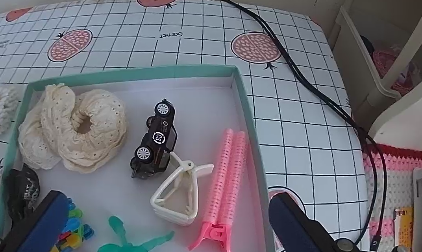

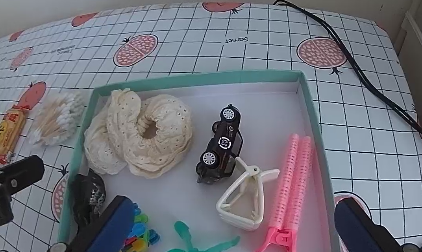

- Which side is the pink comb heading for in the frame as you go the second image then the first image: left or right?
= left
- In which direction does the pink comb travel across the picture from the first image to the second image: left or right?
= right
